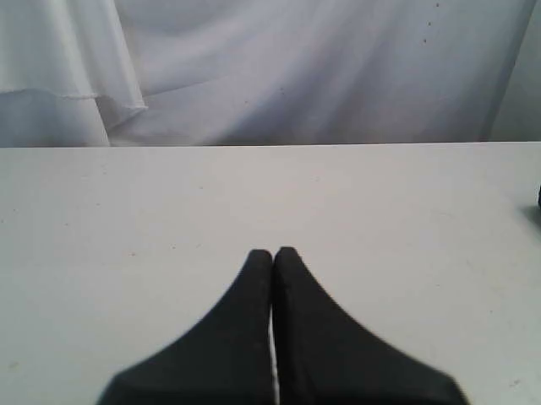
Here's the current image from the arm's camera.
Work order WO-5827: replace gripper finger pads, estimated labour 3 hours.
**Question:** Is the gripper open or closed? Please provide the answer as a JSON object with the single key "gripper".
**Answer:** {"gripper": "closed"}

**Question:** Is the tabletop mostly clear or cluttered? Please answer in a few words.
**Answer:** Mostly clear.

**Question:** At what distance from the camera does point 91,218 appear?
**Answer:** 51.4 centimetres

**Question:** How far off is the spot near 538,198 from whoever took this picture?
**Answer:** 53.1 centimetres

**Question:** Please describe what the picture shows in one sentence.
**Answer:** The picture shows the black fingers of a gripper above a nearly bare white tabletop, with pale fabric hanging behind it and part of a dark object at the right edge.

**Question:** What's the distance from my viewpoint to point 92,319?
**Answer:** 37.1 centimetres

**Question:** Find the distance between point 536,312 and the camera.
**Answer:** 36.8 centimetres

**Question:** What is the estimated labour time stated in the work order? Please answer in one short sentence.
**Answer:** The estimated labour time is 3 hours.

